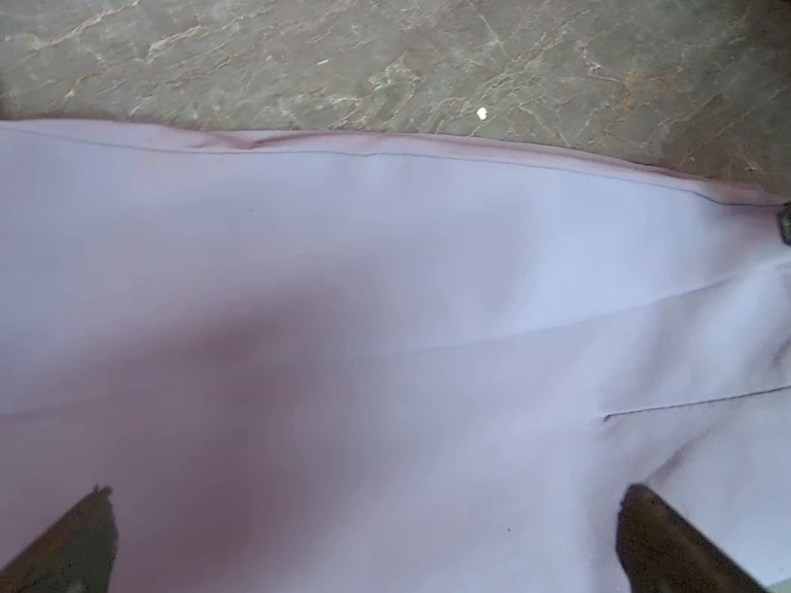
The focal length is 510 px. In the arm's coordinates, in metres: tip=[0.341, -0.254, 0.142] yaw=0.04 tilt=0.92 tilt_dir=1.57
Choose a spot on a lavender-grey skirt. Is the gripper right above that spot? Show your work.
Lavender-grey skirt: at (315, 288)
Going straight down, the gripper lands at: (345, 504)
Gap right in the picture ≈ -0.016 m
Gap up in the picture ≈ 0.088 m
Picture right, in the arm's axes = (cos(yaw), sin(yaw)) = (cos(0.04), sin(0.04)) = (0.999, 0.040)
Picture up, in the arm's axes = (-sin(yaw), cos(yaw)) = (-0.040, 0.999)
Move = gap right × picture right + gap up × picture up = -0.016 × (0.999, 0.040) + 0.088 × (-0.040, 0.999) = (-0.020, 0.087) m
Goal = tip + move = (0.341, -0.254) + (-0.020, 0.087) = (0.321, -0.167) m
Length of the move = √((-0.020)² + 0.087²) = 0.089 m
Lined up (within 0.02 m)? 0.089 ≥ 0.02, so no
